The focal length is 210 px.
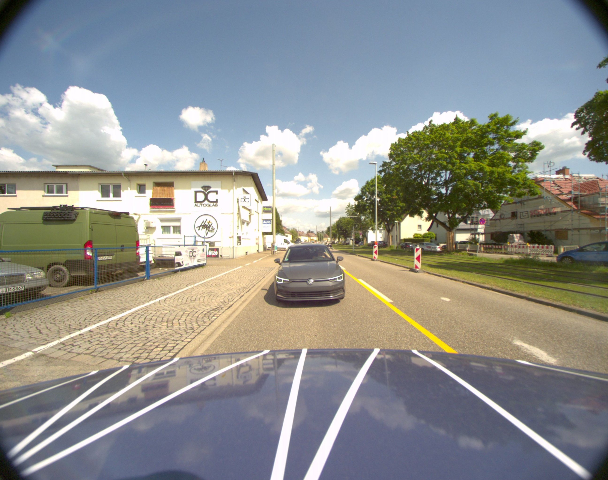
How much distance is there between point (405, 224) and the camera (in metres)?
59.7

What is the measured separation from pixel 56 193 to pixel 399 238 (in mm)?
64397

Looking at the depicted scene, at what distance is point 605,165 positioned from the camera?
10700 millimetres

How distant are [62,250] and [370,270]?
12022 mm

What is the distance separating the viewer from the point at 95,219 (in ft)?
22.9

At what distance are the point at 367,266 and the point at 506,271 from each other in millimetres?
7008

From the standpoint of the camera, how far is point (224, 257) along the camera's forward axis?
1787cm

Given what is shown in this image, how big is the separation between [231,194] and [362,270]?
12566 millimetres

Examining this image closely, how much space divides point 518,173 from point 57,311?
31072mm

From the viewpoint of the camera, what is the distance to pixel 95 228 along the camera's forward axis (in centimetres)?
696

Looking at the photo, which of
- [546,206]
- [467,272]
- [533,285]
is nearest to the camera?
[533,285]

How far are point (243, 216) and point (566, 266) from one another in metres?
21.6

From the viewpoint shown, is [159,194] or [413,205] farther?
[413,205]

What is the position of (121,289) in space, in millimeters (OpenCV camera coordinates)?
(-6154, 1581, 7165)

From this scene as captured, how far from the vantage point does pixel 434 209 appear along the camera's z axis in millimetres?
22375

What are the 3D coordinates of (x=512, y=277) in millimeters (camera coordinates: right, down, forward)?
(9253, 1574, 9535)

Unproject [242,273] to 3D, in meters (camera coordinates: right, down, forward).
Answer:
(-3.16, 1.56, 10.68)

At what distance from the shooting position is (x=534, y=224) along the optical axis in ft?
89.5

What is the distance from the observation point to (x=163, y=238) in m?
17.9

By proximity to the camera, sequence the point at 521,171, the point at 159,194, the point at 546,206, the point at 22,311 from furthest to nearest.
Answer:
1. the point at 546,206
2. the point at 521,171
3. the point at 159,194
4. the point at 22,311

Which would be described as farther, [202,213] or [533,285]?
[202,213]

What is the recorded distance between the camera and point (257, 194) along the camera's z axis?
1011 inches

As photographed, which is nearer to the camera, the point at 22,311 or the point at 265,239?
the point at 22,311
